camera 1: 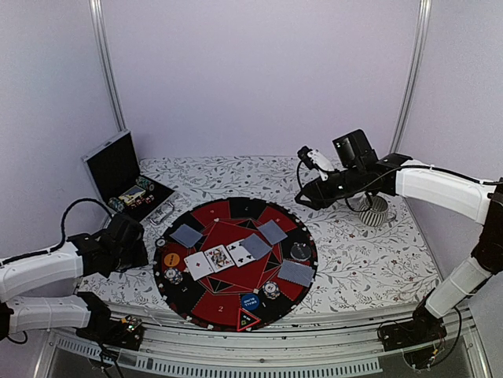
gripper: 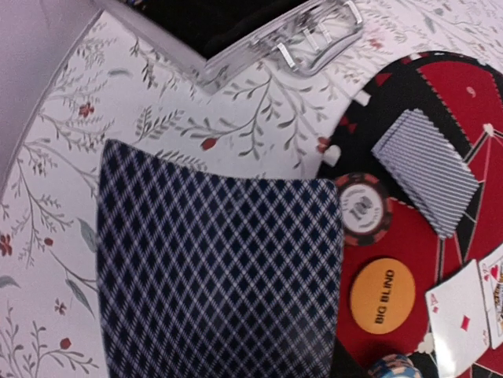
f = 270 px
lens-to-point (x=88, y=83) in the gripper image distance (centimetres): 17.9
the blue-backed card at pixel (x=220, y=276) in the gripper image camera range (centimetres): 5.5
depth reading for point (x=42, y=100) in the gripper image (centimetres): 17.3
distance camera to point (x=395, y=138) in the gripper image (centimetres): 17.1
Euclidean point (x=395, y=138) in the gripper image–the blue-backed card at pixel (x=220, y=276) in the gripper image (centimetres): 16.9
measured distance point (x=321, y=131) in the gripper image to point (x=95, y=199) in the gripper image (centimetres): 15.8
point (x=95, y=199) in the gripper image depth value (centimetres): 15.6
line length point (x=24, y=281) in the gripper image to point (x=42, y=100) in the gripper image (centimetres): 14.6
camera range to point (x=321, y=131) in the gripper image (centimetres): 17.6
